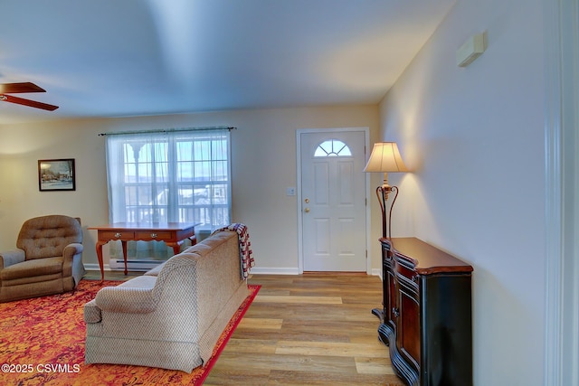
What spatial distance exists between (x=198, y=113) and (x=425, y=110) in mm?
2978

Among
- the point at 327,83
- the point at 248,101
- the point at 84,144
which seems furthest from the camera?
the point at 84,144

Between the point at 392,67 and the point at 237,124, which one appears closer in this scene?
the point at 392,67

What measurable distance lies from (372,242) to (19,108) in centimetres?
493

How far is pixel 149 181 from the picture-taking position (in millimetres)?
3805

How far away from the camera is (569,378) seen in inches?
34.9

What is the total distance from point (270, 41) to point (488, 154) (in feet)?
5.16

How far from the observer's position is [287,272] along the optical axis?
3.69 meters

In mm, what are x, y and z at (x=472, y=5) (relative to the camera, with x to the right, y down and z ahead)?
(972, -994, 1385)

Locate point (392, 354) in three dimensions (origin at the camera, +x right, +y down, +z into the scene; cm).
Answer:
(70, 110, 177)

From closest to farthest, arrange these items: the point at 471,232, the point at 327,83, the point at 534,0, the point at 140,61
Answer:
the point at 534,0 < the point at 471,232 < the point at 140,61 < the point at 327,83

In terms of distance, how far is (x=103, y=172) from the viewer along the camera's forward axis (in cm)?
394

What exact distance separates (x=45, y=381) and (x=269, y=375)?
1465mm

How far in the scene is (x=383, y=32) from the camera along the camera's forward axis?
184 cm

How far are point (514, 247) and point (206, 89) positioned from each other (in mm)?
2867

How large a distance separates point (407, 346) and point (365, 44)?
6.94 feet

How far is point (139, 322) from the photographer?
1791 mm

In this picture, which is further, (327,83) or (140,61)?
(327,83)

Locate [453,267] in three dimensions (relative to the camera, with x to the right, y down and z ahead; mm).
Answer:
(881, 398, 1399)

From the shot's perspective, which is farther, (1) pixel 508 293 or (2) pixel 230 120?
(2) pixel 230 120

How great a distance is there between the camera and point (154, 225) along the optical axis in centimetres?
340

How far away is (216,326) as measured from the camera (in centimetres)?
209

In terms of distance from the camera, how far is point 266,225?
12.2ft
